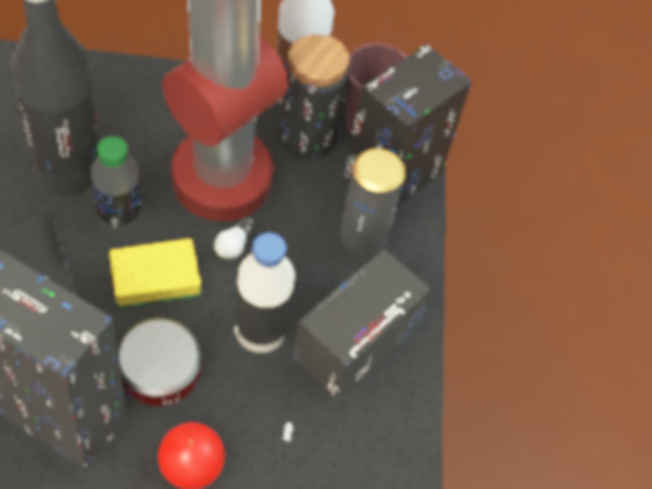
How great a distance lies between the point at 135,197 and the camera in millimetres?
1155

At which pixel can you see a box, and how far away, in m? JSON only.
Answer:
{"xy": [360, 322], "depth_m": 1.073}

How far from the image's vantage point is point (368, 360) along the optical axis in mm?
1101

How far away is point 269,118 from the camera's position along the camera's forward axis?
129.9 cm

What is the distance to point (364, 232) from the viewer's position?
1165mm

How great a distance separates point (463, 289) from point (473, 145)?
1.082ft

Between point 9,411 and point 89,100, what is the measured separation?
327mm

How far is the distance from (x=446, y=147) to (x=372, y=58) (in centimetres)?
13.7

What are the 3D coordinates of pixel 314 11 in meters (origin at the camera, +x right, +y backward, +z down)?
(-0.012, -1.180, -0.255)

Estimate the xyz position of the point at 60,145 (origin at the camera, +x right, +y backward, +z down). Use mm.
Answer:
(-280, -1133, -105)

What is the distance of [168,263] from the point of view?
1.146 meters

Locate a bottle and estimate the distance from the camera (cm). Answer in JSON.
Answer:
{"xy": [265, 296], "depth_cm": 103.5}

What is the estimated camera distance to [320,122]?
3.959 ft

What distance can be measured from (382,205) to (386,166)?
0.041 meters

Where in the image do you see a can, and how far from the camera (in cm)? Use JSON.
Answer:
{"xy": [159, 362], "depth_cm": 107.8}

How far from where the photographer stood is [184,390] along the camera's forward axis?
1080 millimetres

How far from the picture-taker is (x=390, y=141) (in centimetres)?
114.2
